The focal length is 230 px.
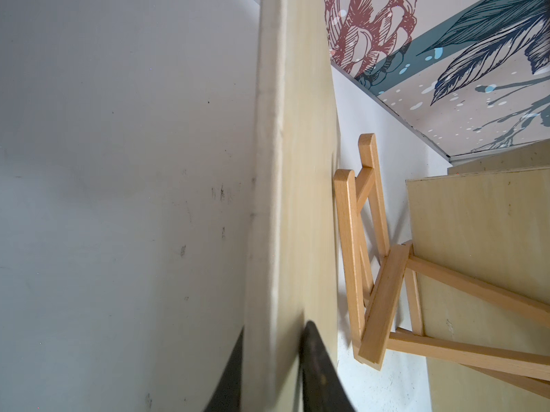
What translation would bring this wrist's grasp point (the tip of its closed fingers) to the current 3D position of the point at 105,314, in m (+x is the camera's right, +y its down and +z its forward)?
(-0.119, 0.022, 0.067)

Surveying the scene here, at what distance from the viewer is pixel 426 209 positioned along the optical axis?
37.0cm

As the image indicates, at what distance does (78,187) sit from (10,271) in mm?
56

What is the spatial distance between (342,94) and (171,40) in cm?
26.7

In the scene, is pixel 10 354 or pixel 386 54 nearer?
pixel 10 354

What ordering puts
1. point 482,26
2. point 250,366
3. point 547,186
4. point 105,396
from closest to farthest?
point 250,366, point 105,396, point 547,186, point 482,26

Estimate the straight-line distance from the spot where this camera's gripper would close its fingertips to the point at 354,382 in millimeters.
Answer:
352

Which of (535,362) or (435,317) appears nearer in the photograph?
(535,362)

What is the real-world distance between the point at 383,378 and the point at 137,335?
42.9 centimetres

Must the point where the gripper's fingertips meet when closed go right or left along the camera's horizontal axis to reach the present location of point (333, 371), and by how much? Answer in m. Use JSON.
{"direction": "right", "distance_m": 0.017}

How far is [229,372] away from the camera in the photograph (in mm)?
69

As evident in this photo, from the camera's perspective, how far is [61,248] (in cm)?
15.1

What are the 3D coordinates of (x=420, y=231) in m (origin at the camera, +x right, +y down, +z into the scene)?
(0.241, 0.040, 0.384)

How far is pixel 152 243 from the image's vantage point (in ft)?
0.61

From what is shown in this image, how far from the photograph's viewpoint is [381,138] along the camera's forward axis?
1.508 ft

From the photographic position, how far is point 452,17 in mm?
327

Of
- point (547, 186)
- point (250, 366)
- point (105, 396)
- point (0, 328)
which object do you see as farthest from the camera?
point (547, 186)

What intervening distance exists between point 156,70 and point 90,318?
0.18 m

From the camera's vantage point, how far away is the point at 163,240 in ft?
0.62

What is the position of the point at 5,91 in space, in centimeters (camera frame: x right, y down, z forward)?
(-16.1, -6.4, 13.7)

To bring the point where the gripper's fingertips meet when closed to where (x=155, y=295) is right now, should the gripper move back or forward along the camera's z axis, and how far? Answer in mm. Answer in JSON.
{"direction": "forward", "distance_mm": 89}

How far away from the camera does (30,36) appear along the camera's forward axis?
14.4cm

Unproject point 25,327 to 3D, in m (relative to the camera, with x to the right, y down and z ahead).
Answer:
(-0.148, 0.068, 0.139)

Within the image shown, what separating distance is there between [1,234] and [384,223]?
0.40 meters

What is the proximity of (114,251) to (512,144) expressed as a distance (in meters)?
1.04

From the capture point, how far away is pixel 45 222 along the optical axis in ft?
0.48

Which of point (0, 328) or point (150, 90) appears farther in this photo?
point (150, 90)
